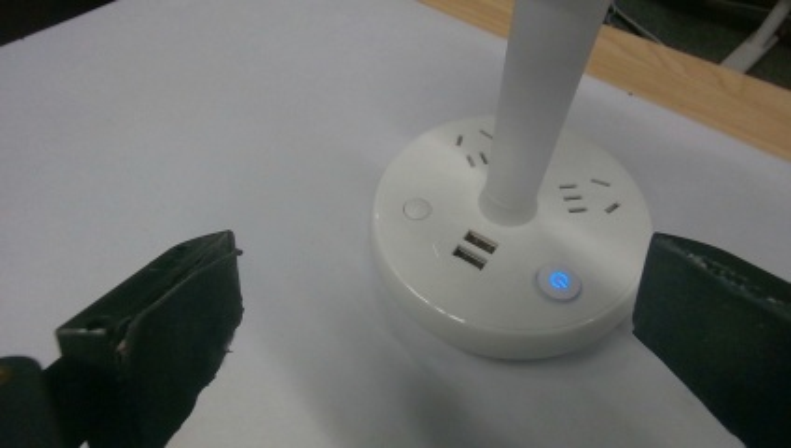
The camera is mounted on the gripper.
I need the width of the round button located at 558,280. 1.5 centimetres
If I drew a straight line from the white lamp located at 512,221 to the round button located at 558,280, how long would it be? 2.9 centimetres
